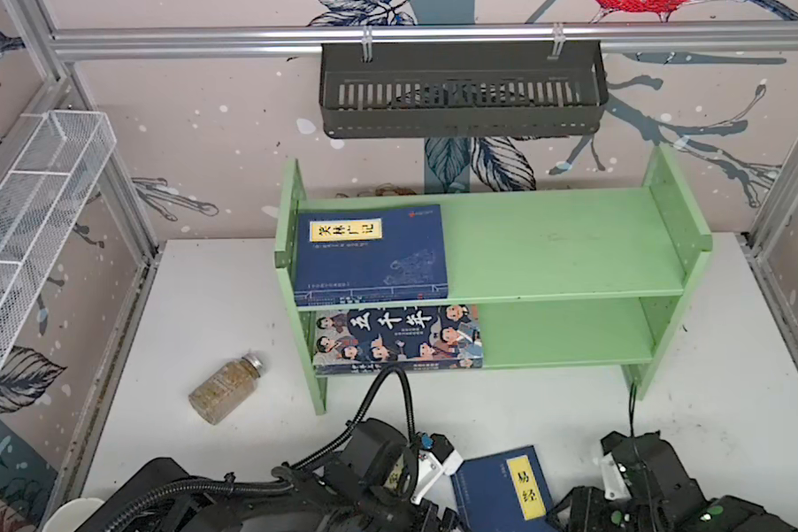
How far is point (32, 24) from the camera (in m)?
0.901
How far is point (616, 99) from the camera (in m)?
1.049
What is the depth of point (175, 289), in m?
1.177
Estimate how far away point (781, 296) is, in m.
1.196
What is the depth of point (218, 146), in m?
1.098
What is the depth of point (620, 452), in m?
0.729
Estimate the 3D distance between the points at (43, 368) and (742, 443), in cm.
105.1
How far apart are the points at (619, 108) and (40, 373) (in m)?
0.994
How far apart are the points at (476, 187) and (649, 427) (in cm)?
51.7
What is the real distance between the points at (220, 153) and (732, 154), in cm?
89.1
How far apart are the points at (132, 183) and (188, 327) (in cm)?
29.3
